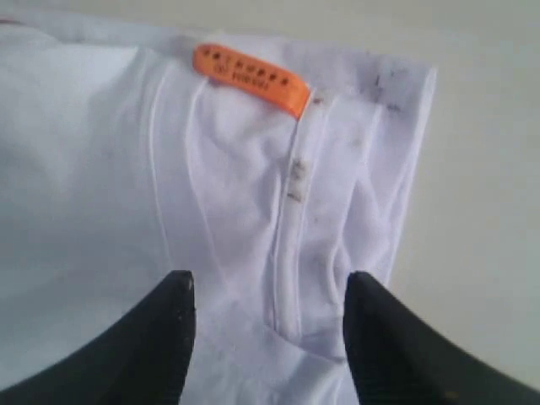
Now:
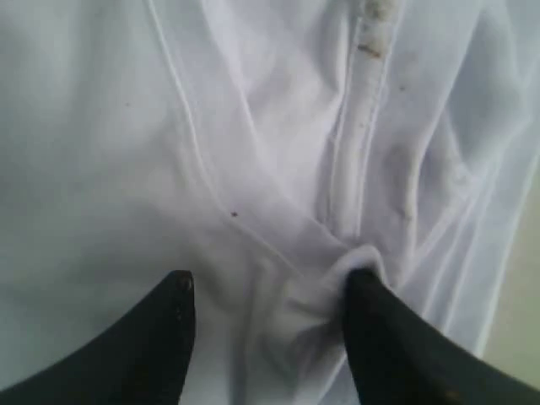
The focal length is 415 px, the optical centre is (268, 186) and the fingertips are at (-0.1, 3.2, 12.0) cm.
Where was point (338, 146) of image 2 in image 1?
[276, 261]
